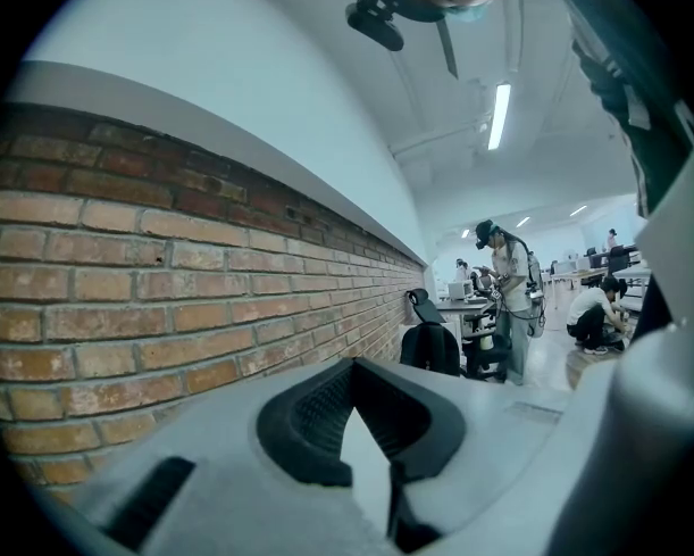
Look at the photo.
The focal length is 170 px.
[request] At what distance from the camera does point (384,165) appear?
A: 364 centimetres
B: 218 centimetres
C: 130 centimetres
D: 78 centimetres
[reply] C
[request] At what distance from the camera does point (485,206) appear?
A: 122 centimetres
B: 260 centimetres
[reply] B
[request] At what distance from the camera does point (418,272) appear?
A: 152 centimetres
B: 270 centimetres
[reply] B
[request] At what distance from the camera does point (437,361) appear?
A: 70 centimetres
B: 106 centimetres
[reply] A
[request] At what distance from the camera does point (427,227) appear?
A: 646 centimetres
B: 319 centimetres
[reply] B
